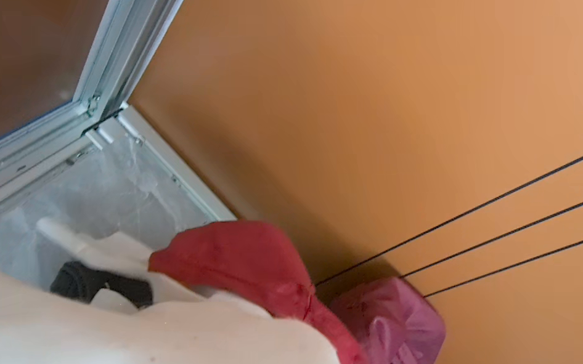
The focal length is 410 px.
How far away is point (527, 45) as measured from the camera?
30.1 cm

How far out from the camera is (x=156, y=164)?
496mm

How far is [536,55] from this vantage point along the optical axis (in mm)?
302

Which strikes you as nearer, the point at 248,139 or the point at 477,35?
the point at 477,35

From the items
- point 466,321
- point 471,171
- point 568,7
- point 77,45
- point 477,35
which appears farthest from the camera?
point 466,321

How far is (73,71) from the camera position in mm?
458

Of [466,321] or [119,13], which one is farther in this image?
[466,321]

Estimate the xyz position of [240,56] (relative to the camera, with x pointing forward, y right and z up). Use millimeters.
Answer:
(432, -49, 114)

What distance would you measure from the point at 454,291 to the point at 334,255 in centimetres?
14.8

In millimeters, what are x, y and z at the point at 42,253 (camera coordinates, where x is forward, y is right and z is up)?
(387, -221, -62)

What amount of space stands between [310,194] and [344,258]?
0.090 metres

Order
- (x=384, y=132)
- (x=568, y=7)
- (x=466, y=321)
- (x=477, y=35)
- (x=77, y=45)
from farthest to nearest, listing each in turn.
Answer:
(x=466, y=321) → (x=77, y=45) → (x=384, y=132) → (x=477, y=35) → (x=568, y=7)

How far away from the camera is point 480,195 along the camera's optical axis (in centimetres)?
37.7

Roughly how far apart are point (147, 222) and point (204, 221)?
0.213 ft

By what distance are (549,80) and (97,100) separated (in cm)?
46.2

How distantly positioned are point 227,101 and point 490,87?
0.269 metres

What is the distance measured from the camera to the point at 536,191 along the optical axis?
1.145 feet

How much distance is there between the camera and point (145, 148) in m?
0.502

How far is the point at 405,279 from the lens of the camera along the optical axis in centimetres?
47.5

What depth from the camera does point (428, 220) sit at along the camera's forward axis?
1.374ft

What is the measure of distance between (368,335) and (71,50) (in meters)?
0.382

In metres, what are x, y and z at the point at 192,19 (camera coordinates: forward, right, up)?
(0.437, -0.096, 0.149)

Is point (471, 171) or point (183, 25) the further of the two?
point (183, 25)
